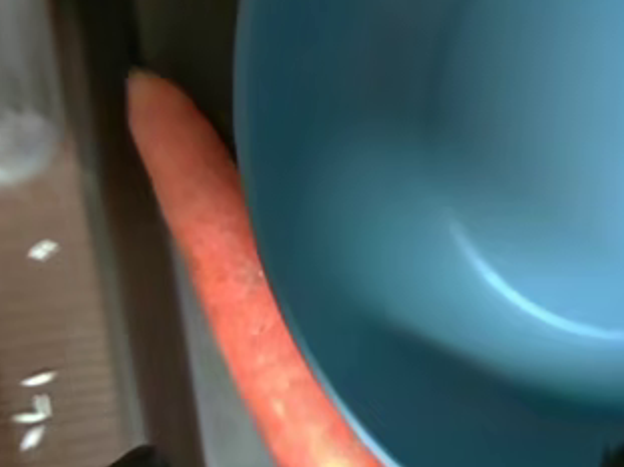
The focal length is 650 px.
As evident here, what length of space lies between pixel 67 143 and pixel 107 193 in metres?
0.015

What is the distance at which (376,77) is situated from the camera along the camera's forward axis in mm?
153

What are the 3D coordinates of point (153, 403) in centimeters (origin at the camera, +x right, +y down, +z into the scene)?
(-4.1, 4.4, 17.4)

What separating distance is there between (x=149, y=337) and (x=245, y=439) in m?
0.037

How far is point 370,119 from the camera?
0.501 feet

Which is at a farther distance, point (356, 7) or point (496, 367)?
point (496, 367)

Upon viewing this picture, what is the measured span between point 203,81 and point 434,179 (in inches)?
2.45

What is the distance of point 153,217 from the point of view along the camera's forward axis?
0.551 ft

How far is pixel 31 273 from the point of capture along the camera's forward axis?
171 millimetres

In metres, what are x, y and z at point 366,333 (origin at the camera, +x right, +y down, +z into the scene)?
(0.012, 0.022, 0.142)

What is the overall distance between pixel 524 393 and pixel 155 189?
4.15 inches

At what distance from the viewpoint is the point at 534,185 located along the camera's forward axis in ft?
0.548

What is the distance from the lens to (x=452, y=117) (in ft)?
0.538

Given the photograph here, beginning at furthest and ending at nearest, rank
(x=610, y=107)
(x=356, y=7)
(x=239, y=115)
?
(x=610, y=107) → (x=356, y=7) → (x=239, y=115)

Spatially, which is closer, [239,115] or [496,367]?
[239,115]

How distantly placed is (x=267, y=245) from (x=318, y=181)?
0.075 ft

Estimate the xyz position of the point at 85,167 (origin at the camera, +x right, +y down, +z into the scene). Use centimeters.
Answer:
(-5.5, -1.6, 16.6)

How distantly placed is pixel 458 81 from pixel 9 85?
0.328 feet

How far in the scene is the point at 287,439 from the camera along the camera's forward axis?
0.496 feet

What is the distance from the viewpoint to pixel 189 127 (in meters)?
0.152

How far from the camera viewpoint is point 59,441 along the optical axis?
0.176 meters

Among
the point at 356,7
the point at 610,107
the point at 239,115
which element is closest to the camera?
the point at 239,115

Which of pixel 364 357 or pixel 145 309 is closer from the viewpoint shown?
pixel 364 357
